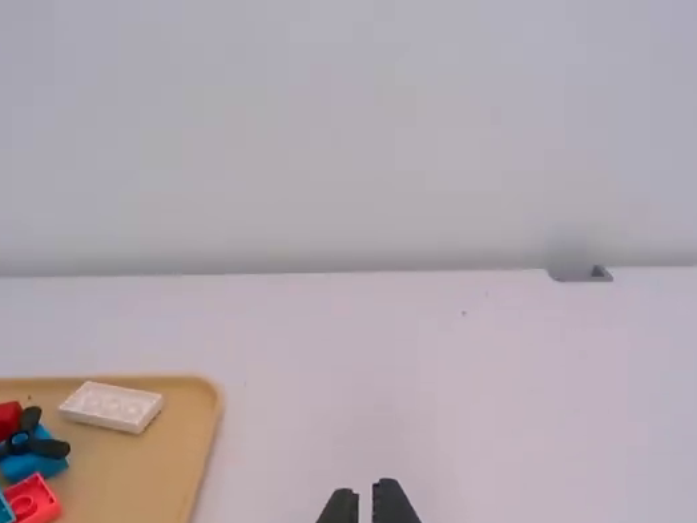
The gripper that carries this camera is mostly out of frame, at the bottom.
Operator: What's the remaining forward stroke to the white block located at (96, 405)? Give it in cm. Leave out the unit.
Robot: 23.5
Operator: Is the white block located at (96, 405) on the left or right of the gripper as seen in the photo?
Robot: left
